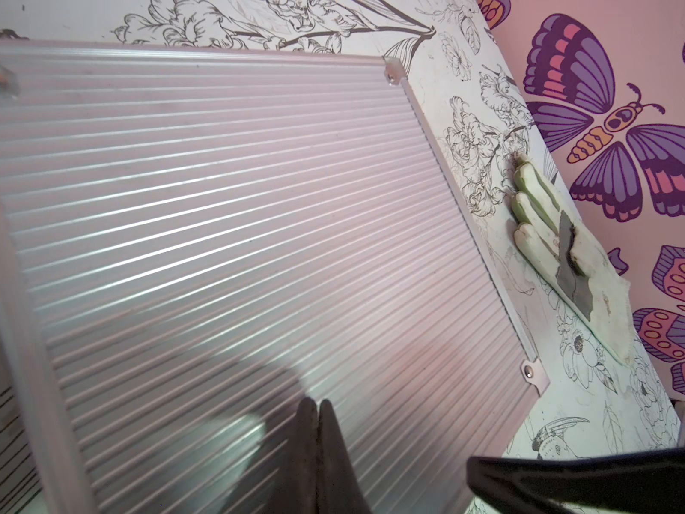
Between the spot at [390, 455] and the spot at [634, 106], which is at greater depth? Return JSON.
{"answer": "spot at [634, 106]"}
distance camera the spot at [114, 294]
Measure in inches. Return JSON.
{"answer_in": 3.0}
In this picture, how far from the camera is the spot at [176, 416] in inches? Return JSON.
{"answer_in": 3.0}
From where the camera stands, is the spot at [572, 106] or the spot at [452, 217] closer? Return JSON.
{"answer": "spot at [452, 217]"}
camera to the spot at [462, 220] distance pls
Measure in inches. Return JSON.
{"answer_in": 6.8}
